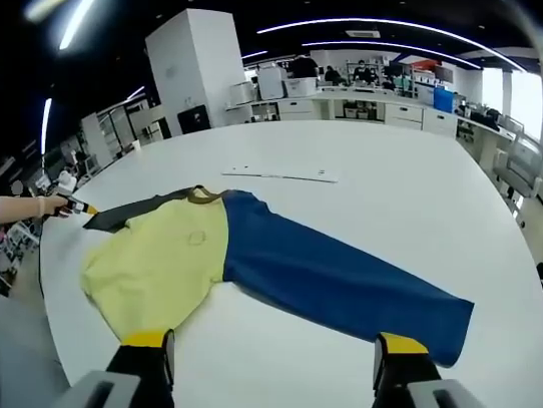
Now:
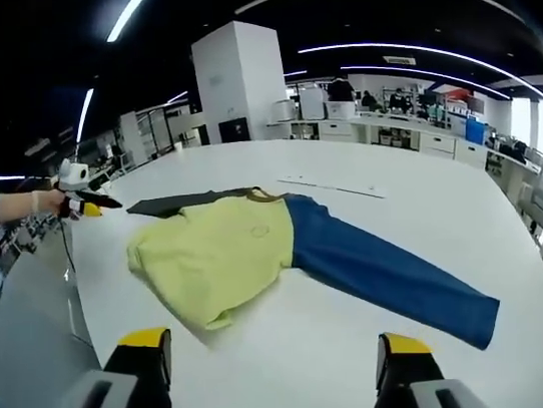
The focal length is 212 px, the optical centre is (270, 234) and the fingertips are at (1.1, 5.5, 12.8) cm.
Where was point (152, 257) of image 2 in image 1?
[98, 283]
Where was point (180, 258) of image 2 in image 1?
[121, 280]
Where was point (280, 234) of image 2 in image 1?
[215, 241]
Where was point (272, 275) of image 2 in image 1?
[202, 292]
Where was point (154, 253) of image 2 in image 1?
[99, 278]
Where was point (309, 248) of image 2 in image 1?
[242, 257]
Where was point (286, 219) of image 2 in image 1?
[222, 222]
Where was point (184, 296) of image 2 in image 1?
[125, 323]
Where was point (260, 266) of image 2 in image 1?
[195, 280]
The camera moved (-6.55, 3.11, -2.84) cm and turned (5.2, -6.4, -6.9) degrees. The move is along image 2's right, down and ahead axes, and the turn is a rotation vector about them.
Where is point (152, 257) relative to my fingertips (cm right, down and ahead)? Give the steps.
Same point in image 1: (98, 283)
Lens distortion: too large to triangulate
Estimated depth ~ 29.7 cm
Right of the camera ~ -18.7 cm
Down from the camera ~ 3.6 cm
From the fingertips = (right, down, depth) - fingertips = (-18.7, 3.6, 29.7) - (1.1, 5.5, 12.8) = (-19.8, -1.9, 16.9) cm
Would closing now pinch that exact spot? no
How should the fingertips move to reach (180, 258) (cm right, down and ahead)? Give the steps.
Same point in image 1: (121, 280)
Lens distortion: too large to triangulate
Estimated depth ~ 30.7 cm
Right of the camera ~ -14.0 cm
Down from the camera ~ 3.7 cm
From the fingertips = (right, down, depth) - fingertips = (-14.0, 3.7, 30.7) - (1.1, 5.5, 12.8) = (-15.1, -1.8, 17.9) cm
Would closing now pinch that exact spot? no
